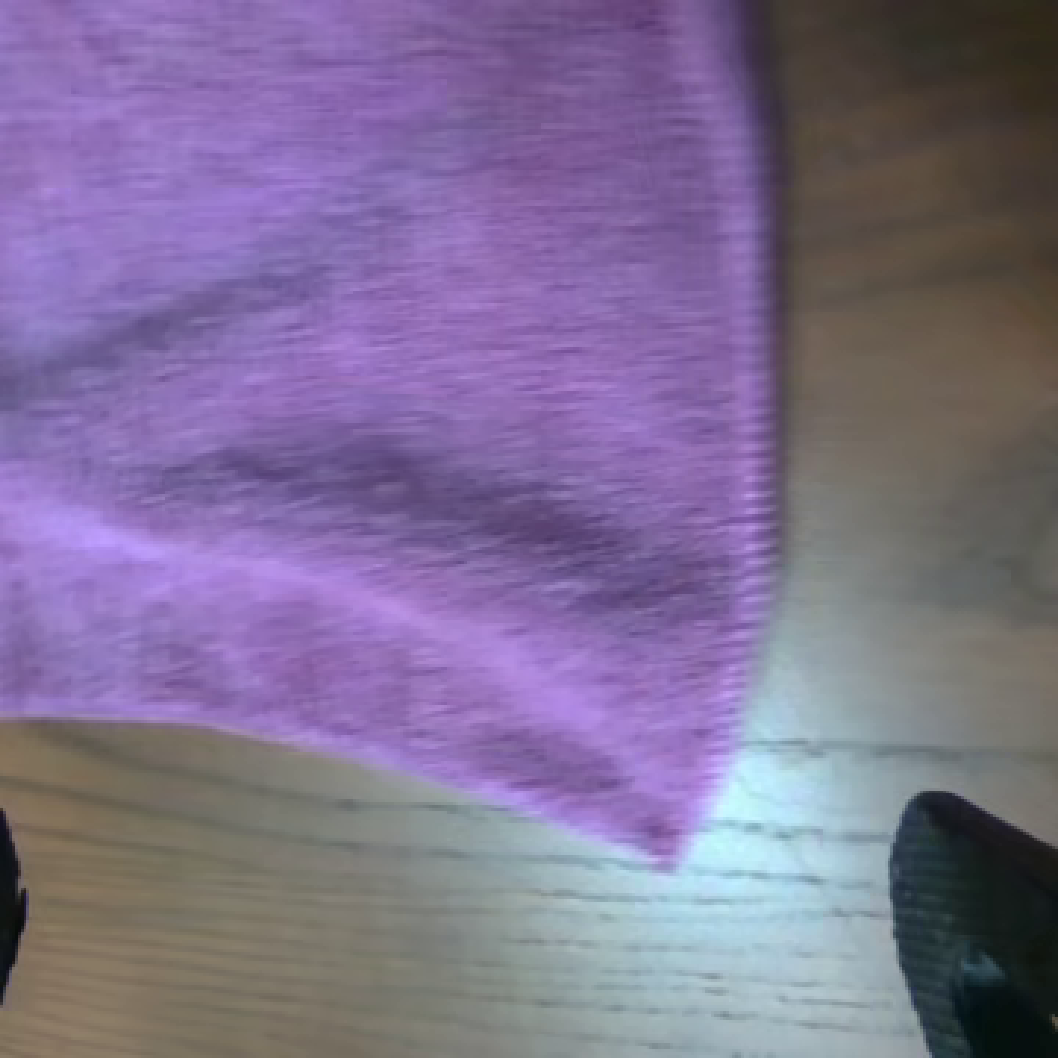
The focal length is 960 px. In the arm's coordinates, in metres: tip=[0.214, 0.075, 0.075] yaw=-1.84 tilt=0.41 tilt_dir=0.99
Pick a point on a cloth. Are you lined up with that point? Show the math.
Cloth: pixel (142, 351)
Going straight down, the gripper lands at: (626, 584)
Gap right in the image: about -0.101 m
Gap up in the image: about 0.036 m
Image right, in the arm's axes = (cos(yaw), sin(yaw)) = (cos(-1.84), sin(-1.84)) = (-0.266, -0.964)
Image up, in the arm's axes = (-sin(yaw), cos(yaw)) = (0.964, -0.266)
Move = gap right * image right + gap up * image up = -0.101 * (-0.266, -0.964) + 0.036 * (0.964, -0.266) = (0.062, 0.088) m
Goal = tip + move = (0.214, 0.075) + (0.062, 0.088) = (0.276, 0.163) m
Length of the move = sqrt(0.062^2 + 0.088^2) = 0.108 m
Lined up (within 0.02 m)? 0.108 >= 0.02, so no
